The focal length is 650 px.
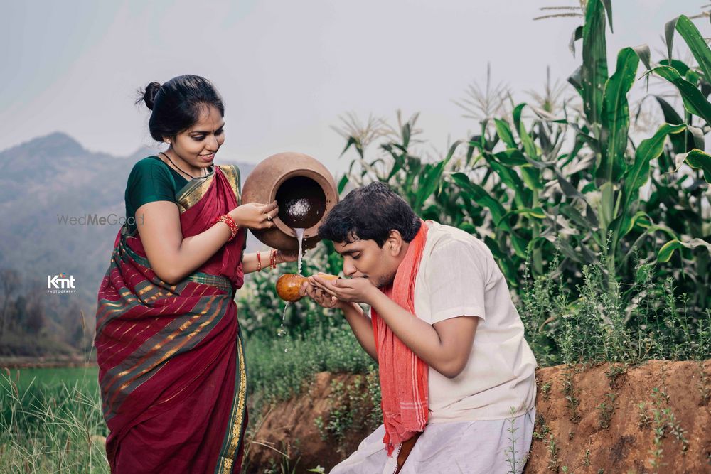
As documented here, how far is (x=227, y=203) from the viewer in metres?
2.42

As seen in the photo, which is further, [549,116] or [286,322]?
[286,322]

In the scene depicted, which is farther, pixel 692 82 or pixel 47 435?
pixel 47 435

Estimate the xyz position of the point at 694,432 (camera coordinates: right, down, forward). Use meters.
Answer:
(1.06, 0.61, 2.02)

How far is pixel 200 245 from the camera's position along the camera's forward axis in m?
2.19

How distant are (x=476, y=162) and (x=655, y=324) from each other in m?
1.70

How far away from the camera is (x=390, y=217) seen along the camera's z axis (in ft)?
6.61

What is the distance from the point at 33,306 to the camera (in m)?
6.55

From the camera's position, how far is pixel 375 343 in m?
2.25

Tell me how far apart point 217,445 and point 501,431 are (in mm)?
1022

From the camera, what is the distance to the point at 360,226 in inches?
78.1

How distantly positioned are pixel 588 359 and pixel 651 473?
759 mm

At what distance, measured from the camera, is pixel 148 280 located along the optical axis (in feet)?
7.33

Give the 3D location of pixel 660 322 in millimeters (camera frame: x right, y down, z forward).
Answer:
(1445, 407, 3074)

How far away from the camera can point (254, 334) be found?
19.7 feet

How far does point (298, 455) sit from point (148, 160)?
2.30 m

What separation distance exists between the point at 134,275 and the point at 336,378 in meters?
2.06

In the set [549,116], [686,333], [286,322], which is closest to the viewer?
[686,333]

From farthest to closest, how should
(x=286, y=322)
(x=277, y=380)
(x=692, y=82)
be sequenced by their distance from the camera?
(x=286, y=322)
(x=277, y=380)
(x=692, y=82)

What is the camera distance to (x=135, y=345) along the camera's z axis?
7.38 ft

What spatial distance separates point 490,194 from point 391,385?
249cm

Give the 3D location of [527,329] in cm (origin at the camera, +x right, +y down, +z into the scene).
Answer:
(84, 45, 318)

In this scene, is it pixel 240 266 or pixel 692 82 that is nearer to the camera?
pixel 240 266
